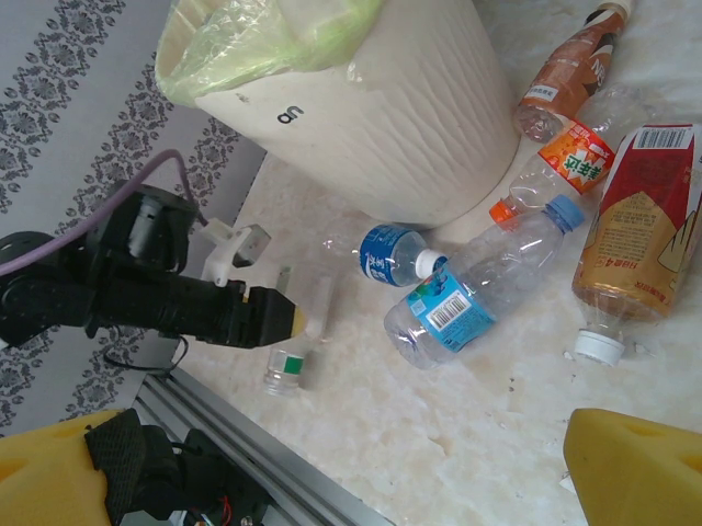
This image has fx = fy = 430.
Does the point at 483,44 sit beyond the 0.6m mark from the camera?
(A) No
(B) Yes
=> (A) No
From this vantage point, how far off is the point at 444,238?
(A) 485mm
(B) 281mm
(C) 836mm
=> (A) 485mm
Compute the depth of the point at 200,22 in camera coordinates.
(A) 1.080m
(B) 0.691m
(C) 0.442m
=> (C) 0.442m
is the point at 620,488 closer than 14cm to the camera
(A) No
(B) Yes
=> (B) Yes
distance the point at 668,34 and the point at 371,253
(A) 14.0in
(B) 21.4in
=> (A) 14.0in
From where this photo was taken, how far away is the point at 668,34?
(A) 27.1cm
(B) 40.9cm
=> (B) 40.9cm
